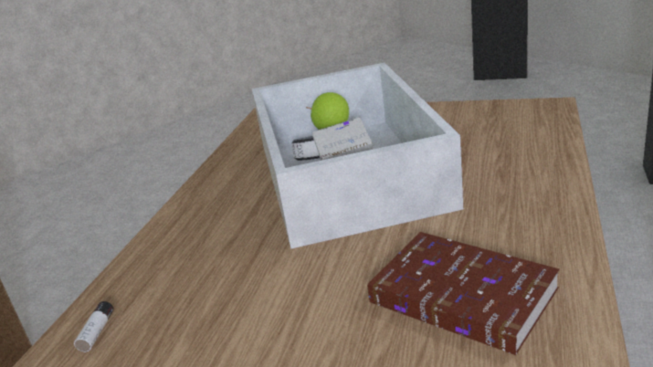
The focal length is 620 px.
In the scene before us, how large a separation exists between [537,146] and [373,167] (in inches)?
14.17

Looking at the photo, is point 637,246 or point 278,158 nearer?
point 278,158

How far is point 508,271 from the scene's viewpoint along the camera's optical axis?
2.402ft

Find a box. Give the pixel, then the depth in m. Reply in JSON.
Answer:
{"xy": [342, 140], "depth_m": 0.968}

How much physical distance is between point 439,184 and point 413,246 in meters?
0.127

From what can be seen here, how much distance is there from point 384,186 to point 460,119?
1.310 ft

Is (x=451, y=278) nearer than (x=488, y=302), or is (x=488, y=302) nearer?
(x=488, y=302)

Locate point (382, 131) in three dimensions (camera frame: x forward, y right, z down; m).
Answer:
(1.202, 0.108, -0.102)

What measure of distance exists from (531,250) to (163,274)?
0.502m

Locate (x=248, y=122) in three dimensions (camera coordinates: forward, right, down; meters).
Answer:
(1.347, -0.168, -0.132)

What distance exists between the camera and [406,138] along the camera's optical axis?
1.097 meters

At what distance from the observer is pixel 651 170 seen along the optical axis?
7.207 ft

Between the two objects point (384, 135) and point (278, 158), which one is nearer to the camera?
point (278, 158)

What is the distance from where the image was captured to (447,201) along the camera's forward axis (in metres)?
0.906

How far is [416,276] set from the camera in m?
0.749

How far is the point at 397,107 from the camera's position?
1114mm

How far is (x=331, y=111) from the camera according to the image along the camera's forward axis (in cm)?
104.1

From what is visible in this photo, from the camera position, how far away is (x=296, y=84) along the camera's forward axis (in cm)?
116.6

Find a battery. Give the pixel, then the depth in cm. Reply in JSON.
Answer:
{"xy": [93, 326], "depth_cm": 76.5}

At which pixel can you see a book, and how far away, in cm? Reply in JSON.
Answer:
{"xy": [466, 290], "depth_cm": 71.2}
